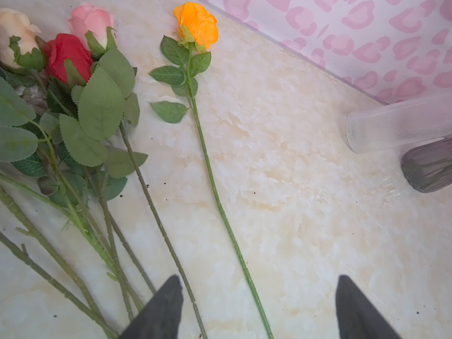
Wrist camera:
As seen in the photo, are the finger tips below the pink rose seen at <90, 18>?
yes
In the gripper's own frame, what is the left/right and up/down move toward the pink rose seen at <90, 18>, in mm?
left 198 mm; up 85 mm
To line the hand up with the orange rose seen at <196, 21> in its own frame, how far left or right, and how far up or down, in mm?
left 90 mm; up 79 mm
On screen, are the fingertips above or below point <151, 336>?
above
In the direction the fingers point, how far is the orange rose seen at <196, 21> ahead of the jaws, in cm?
37.4 cm
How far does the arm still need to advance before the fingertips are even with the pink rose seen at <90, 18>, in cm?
27.7 cm
